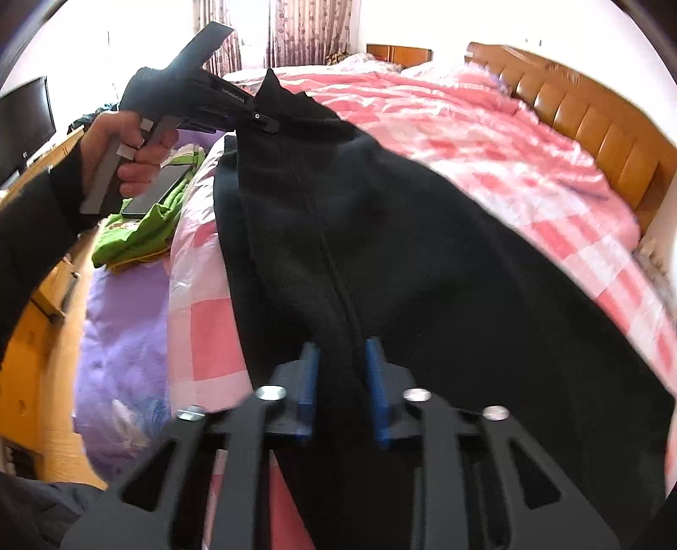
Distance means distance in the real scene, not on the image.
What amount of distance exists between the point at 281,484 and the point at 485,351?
0.139 m

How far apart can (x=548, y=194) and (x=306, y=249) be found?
0.379m

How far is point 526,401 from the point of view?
119mm

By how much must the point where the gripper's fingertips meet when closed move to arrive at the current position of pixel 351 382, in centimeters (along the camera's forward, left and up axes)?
(0.0, -0.4, -1.7)

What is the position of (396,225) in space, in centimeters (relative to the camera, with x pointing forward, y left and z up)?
(20.3, -4.4, 4.4)

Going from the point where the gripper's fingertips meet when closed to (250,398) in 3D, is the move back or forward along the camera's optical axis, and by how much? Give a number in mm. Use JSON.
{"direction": "back", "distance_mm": 55}

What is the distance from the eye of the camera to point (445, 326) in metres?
0.151

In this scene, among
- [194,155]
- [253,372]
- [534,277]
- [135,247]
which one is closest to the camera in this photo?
[253,372]

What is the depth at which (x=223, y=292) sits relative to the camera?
0.172m

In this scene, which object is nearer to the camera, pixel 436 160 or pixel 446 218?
pixel 446 218

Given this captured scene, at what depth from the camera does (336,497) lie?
93 mm

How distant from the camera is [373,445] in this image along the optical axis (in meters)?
0.111

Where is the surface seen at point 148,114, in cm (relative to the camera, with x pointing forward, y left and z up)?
(16.1, 18.8, 16.1)

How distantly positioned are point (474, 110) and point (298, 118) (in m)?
0.892

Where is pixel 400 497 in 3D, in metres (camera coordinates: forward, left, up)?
(0.093, -0.029, -0.107)

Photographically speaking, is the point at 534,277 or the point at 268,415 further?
the point at 534,277

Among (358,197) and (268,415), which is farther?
(358,197)

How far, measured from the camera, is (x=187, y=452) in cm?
4.8

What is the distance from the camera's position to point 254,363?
0.138m

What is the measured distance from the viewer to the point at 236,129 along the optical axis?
0.264 m

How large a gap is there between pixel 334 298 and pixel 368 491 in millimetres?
113

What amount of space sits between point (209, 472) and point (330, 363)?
0.087 meters

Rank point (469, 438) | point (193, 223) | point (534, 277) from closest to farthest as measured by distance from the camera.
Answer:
point (469, 438), point (534, 277), point (193, 223)

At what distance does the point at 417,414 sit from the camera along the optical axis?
7.1cm

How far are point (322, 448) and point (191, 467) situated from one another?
78 mm

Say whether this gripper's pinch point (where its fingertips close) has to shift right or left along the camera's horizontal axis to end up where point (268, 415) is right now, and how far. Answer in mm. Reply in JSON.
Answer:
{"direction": "left", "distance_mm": 23}

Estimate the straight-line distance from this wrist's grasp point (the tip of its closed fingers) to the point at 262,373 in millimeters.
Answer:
48
